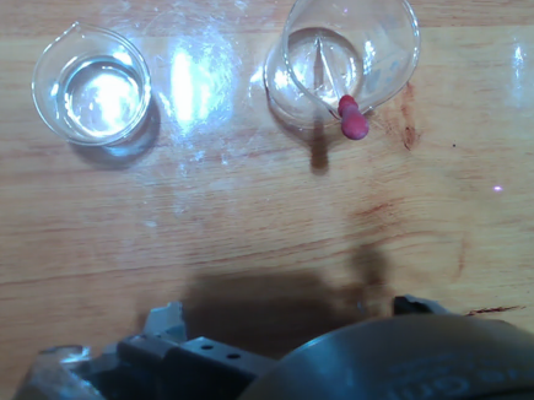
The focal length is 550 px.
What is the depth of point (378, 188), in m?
0.427
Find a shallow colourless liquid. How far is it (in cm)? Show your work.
Position in the image: (325, 61)
Edge pixels: (295, 32), (357, 94)
Size in pixels = √((357 − 295)² + (94 − 32)²) = 88 px
Actual size ≈ 6.6 cm
Depth = focal length × actual size / size in pixels = 550 × 6.6 / 88 = 41.2 cm
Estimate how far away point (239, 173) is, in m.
0.426
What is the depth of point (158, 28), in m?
0.424
